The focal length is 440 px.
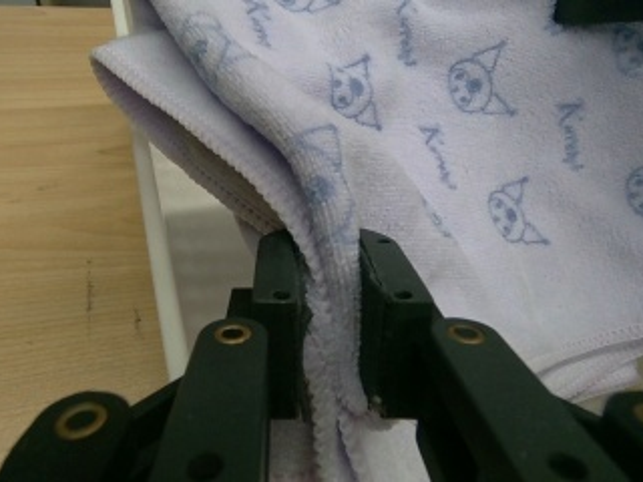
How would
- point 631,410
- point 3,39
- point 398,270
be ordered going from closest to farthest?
point 631,410, point 398,270, point 3,39

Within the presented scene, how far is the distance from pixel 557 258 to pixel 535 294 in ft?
0.056

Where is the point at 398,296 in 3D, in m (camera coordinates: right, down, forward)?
(0.014, 0.010, 0.080)

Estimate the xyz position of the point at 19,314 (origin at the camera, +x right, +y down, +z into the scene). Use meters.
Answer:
(-0.136, 0.033, 0.183)

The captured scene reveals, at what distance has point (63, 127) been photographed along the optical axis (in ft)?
0.847

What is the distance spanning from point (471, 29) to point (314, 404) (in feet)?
0.495

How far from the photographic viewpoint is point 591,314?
168 mm

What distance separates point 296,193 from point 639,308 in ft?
0.471

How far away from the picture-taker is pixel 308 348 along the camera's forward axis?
92 mm

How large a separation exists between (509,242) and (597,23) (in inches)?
3.29

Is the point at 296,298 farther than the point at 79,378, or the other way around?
the point at 79,378

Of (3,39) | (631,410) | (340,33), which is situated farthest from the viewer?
(3,39)

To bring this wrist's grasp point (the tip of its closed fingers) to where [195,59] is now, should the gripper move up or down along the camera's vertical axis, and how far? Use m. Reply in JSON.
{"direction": "up", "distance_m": 0.048}

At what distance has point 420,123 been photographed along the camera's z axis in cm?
16.4

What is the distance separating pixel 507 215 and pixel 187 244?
0.498ft

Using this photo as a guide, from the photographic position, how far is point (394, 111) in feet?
0.518

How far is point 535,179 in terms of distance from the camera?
0.174m

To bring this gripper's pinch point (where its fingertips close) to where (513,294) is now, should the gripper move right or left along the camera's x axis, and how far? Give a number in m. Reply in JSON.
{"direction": "right", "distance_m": 0.070}

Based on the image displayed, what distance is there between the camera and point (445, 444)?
0.072 metres

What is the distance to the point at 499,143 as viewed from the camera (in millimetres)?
172

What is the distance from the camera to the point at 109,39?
0.327 m

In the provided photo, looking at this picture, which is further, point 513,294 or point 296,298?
point 513,294

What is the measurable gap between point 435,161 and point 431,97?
0.081 feet

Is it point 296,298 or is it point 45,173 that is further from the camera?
point 45,173

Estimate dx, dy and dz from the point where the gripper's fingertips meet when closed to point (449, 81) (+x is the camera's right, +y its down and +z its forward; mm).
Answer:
(49, -68, 56)

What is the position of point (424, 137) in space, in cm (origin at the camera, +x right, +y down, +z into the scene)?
(3.7, -3.8, 16.4)

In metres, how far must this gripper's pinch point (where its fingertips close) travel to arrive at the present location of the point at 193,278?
0.120
